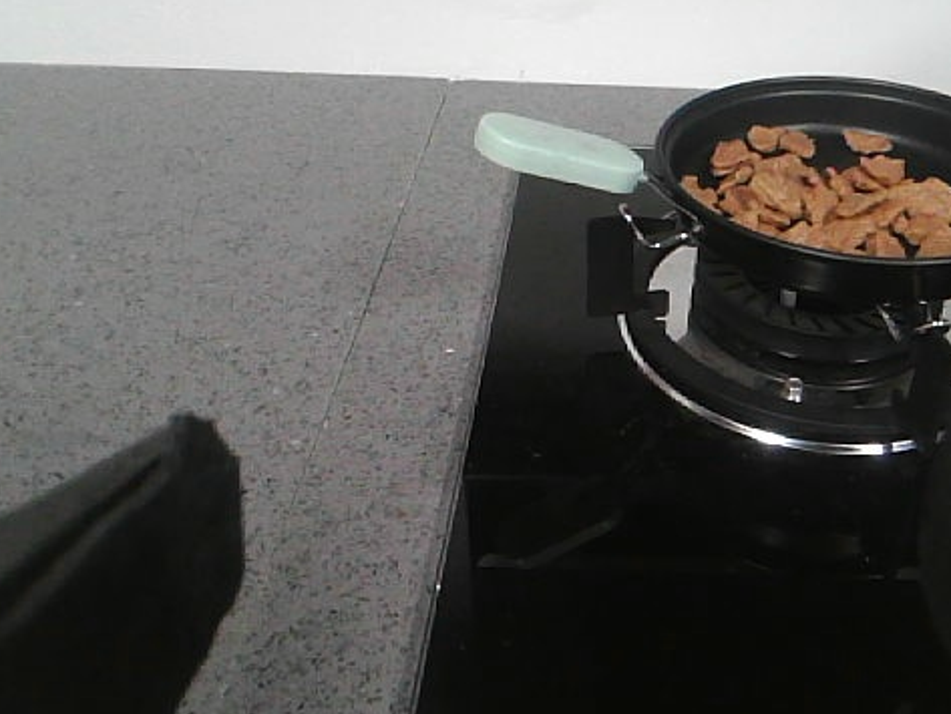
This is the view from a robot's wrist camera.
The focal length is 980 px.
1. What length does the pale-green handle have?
63mm.
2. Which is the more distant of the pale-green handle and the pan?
The pan.
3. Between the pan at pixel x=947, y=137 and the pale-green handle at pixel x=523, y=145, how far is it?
211mm.
